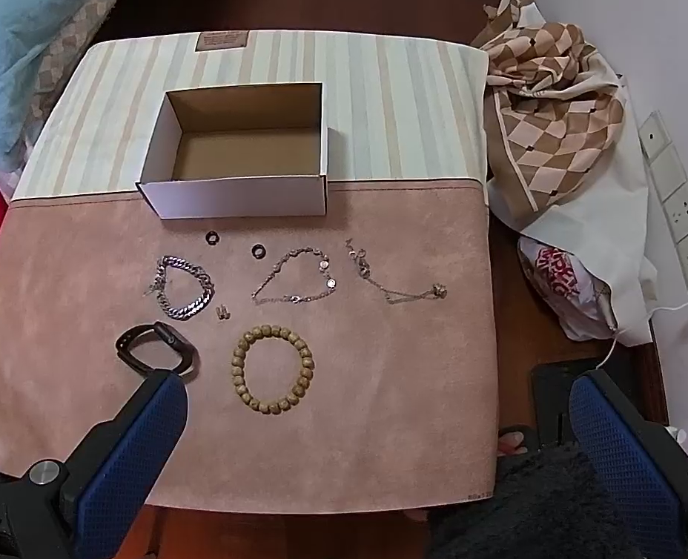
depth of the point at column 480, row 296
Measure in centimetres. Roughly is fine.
about 43 centimeters

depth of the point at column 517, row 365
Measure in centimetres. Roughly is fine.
about 83 centimeters

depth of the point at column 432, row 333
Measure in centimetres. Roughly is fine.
about 41 centimeters

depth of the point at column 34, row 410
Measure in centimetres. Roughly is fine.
about 37 centimeters

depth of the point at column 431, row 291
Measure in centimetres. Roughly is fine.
about 43 centimeters

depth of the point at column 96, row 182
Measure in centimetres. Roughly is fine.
about 47 centimeters

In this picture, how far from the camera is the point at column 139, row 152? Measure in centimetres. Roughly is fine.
about 49 centimeters

